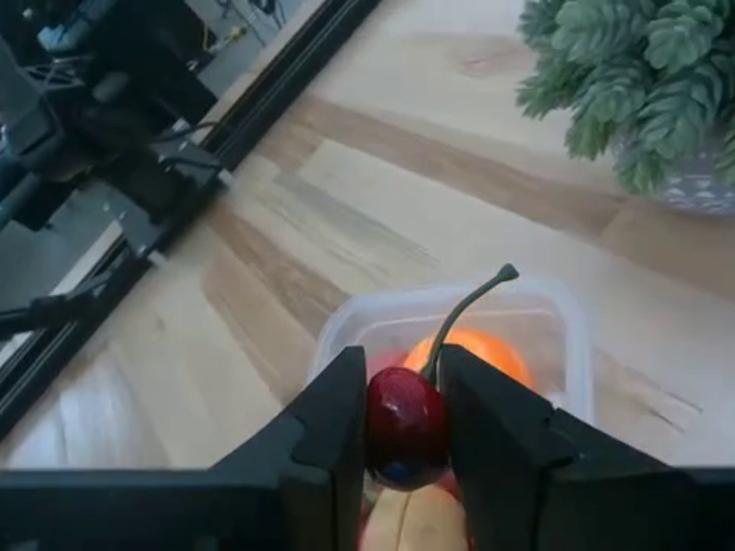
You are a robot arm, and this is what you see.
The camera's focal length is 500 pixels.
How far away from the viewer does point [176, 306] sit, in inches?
17.3 in
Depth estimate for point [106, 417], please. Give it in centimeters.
41.0 cm
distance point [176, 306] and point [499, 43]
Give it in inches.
13.6 in
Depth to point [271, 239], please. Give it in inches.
16.2 in
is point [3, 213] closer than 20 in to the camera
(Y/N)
N
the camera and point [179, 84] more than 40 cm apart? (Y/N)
Y
